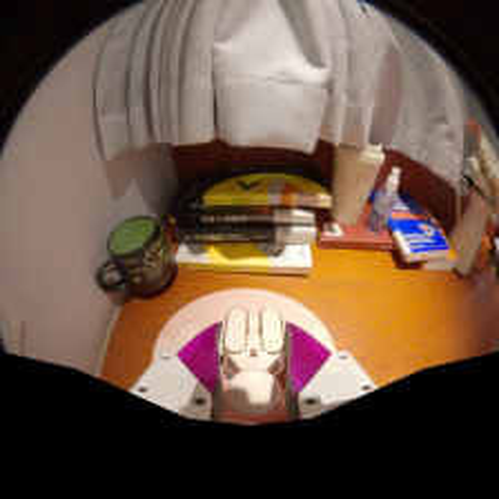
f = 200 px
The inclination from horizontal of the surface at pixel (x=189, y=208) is 4°.
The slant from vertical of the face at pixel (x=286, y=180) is 88°.
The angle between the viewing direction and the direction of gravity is 44°.
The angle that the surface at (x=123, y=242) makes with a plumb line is 89°.
